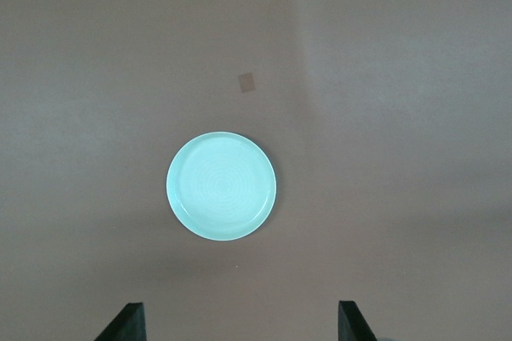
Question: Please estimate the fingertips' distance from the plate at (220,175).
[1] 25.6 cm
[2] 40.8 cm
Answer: 2

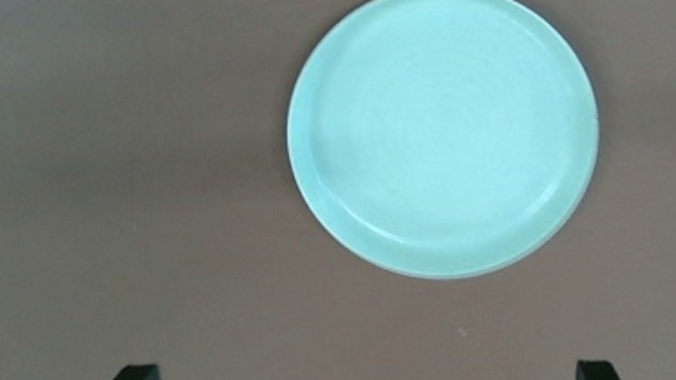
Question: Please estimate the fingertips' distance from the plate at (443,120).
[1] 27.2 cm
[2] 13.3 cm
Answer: 1

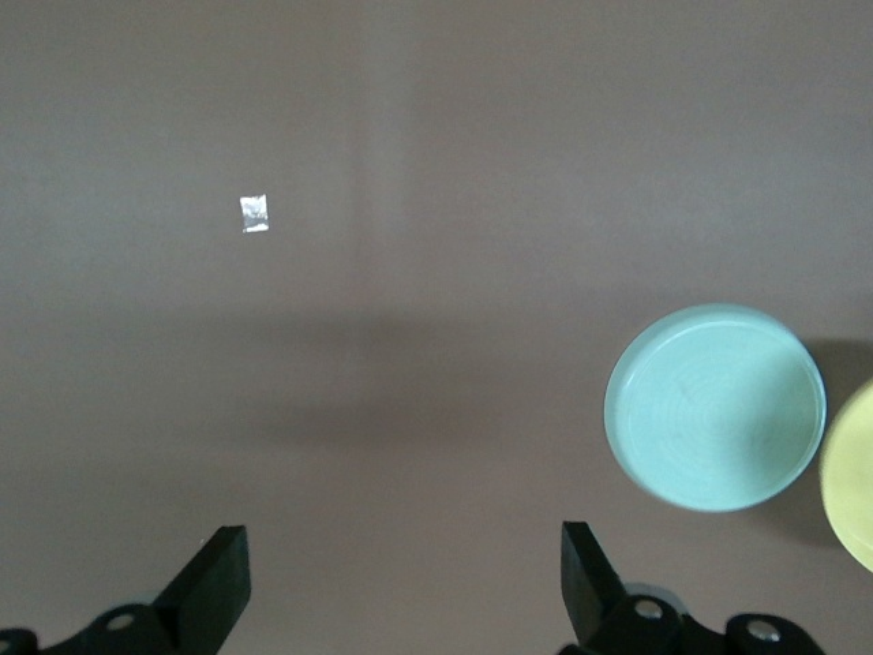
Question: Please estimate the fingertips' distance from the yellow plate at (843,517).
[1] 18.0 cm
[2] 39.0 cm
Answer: 2

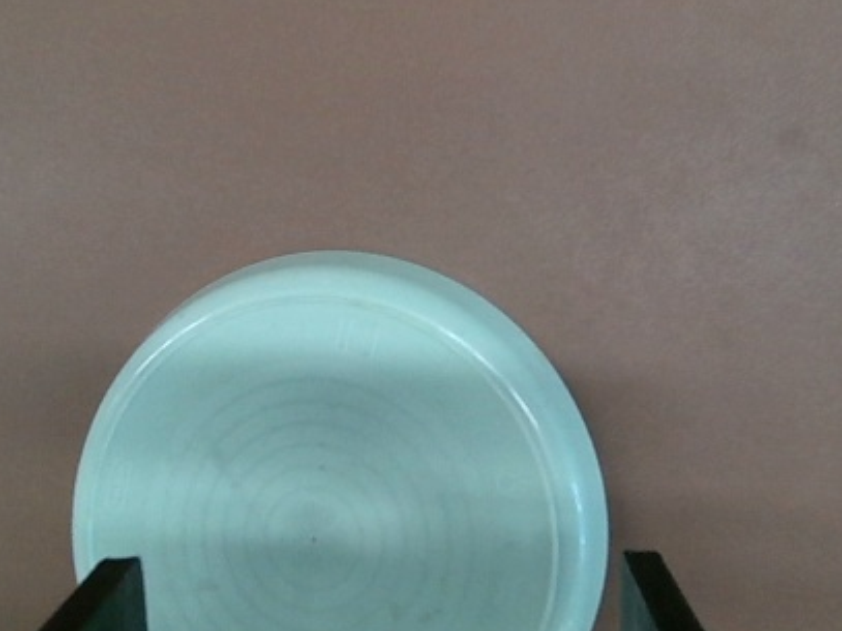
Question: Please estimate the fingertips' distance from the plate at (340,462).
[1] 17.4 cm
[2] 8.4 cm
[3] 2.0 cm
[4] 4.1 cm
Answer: 2

